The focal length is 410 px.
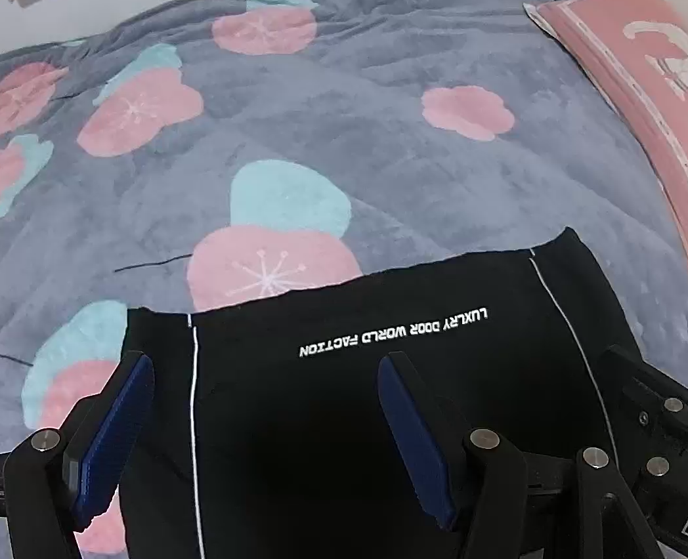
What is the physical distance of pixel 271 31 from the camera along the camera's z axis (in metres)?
0.695

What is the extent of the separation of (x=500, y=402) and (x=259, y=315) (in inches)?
9.79

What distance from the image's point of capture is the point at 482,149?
56.4cm

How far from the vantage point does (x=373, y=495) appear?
0.306m

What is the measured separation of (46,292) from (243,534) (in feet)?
1.369

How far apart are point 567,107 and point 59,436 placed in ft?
2.588

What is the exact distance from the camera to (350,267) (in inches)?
19.04

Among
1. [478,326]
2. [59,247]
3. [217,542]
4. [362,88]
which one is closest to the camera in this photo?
[217,542]

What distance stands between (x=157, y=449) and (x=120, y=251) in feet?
0.954

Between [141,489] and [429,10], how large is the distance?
933 mm

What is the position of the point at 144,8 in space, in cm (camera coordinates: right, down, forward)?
(-43.9, -63.2, 70.0)

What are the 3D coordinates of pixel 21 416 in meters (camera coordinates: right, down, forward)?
(-0.391, 0.186, 0.367)

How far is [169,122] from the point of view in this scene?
582 millimetres

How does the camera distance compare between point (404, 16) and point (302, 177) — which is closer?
point (302, 177)

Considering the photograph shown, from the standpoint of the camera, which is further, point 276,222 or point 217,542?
point 276,222

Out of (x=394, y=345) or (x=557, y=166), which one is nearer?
(x=394, y=345)

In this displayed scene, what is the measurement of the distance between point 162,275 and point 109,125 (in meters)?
0.339

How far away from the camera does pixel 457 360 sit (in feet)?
1.159

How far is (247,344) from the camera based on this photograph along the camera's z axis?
372mm

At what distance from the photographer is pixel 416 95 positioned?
618 mm

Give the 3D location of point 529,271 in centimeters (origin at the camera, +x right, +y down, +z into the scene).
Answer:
(20.6, -0.6, 41.5)

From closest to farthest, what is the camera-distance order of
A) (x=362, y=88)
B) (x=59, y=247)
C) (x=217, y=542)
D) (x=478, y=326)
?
(x=217, y=542) → (x=478, y=326) → (x=59, y=247) → (x=362, y=88)

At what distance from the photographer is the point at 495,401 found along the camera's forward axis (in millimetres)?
349
